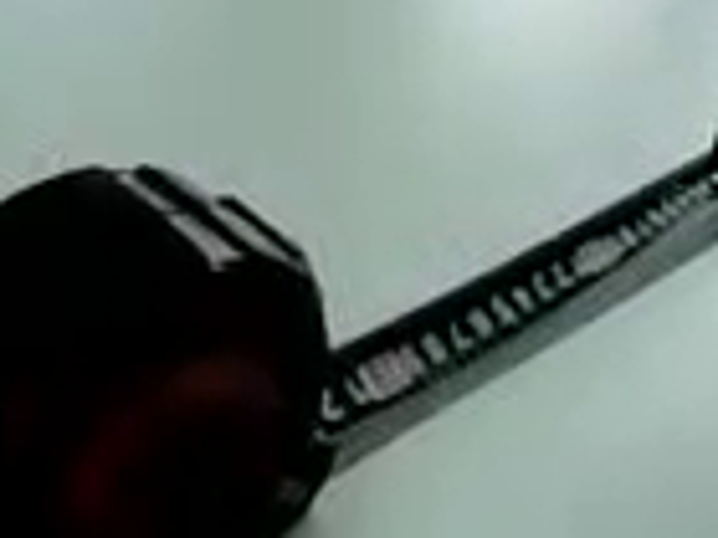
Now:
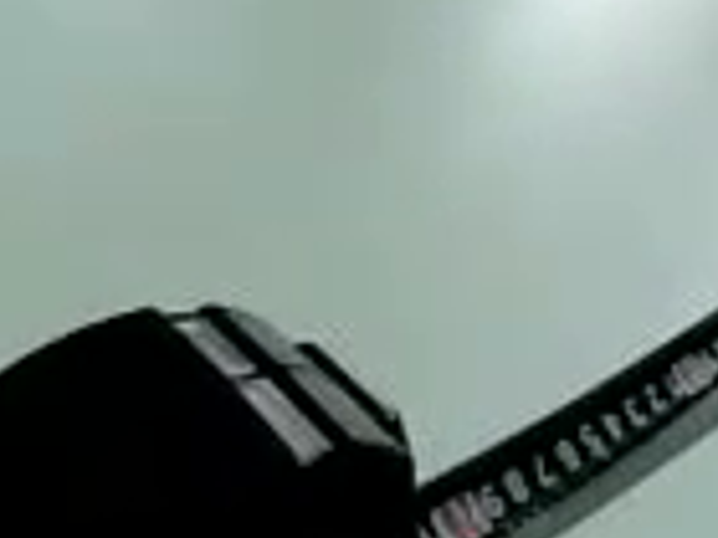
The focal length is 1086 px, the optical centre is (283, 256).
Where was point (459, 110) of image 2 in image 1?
[389, 48]
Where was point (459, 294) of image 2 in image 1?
[387, 202]
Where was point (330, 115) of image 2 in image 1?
[269, 57]
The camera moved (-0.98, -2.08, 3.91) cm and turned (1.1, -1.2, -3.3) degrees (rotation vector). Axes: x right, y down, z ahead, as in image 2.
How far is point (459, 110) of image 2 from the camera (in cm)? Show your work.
Match in image 1: (389, 48)
Lens distortion: small
Corrected for the turn = (389, 48) rotated by (-1.1, 1.2, 3.3) degrees = (423, 76)
Disparity in x = 423 - 459 = -36 px
Pixels from centre = 423 - 283 = 140 px
Depth = (focal length × move right - pixels from centre × move ahead) / disparity = (1086 × (-0.98) - 140 × 3.91) / (-36) = (-1064.28 - 547.4) / (-36) = -1611.68 / (-36) = 44.8 cm
